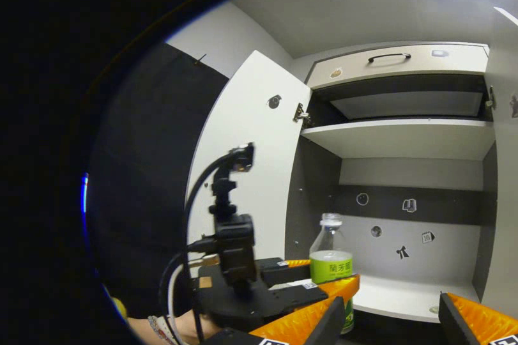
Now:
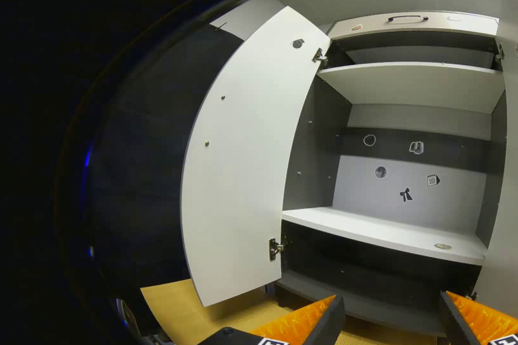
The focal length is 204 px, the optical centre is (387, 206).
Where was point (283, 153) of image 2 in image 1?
[278, 226]
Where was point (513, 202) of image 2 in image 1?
[500, 283]
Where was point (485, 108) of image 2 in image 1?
[476, 155]
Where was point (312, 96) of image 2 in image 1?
[299, 160]
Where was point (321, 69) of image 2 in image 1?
[305, 129]
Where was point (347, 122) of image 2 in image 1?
[339, 180]
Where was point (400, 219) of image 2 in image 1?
[398, 277]
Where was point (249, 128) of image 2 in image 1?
[240, 209]
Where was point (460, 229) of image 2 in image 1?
[456, 282]
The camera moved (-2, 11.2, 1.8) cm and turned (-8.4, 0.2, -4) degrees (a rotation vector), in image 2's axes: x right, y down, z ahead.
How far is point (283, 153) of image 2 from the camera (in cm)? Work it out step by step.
Match in image 1: (278, 226)
Lens distortion: too large to triangulate
Depth ≈ 42.2 cm
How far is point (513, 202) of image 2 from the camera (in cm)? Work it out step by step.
Match in image 1: (500, 283)
Lens distortion: too large to triangulate
Depth ≈ 25.6 cm
